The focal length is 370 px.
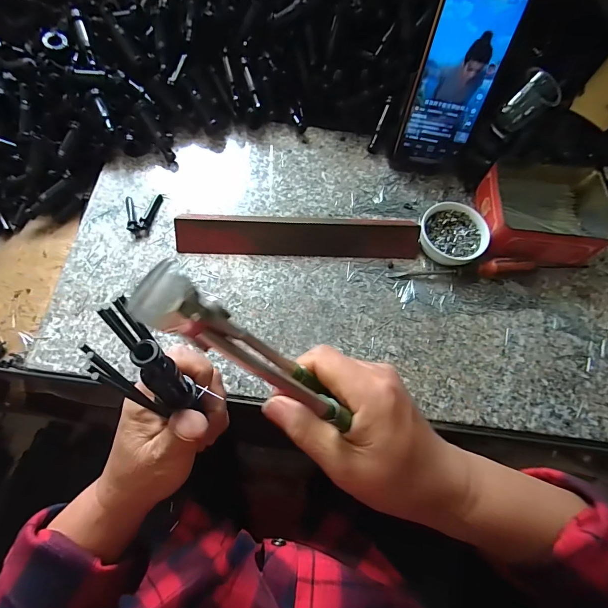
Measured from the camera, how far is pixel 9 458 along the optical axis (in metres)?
1.00

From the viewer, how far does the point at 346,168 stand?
466 mm

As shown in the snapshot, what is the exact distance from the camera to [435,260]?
1.342 feet

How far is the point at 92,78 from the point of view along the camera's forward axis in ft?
1.42

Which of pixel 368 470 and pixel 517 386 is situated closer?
pixel 368 470

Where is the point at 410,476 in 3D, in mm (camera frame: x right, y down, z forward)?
(55, 90, 190)

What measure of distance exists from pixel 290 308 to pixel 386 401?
203 mm

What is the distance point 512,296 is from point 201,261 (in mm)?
338

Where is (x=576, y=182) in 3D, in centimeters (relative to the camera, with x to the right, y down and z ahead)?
(31.9, -14.1, 44.9)

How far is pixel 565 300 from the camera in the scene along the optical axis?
0.41 metres

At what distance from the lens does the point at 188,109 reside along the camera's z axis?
45.3cm

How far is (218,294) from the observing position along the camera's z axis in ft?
1.25

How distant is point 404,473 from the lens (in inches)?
7.48

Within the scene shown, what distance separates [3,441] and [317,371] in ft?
4.04

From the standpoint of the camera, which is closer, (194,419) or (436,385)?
(194,419)

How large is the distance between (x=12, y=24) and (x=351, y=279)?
56.8 centimetres

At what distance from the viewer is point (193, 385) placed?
0.711 ft

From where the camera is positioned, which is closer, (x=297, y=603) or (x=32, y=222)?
(x=297, y=603)

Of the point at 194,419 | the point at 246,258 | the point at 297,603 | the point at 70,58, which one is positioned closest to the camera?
the point at 194,419

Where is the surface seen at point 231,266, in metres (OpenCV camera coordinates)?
(-0.079, -0.039, 0.396)

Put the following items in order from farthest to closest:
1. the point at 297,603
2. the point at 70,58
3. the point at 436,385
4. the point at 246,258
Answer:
the point at 70,58, the point at 246,258, the point at 436,385, the point at 297,603

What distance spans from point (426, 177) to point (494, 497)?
380mm

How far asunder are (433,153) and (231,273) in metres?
0.28
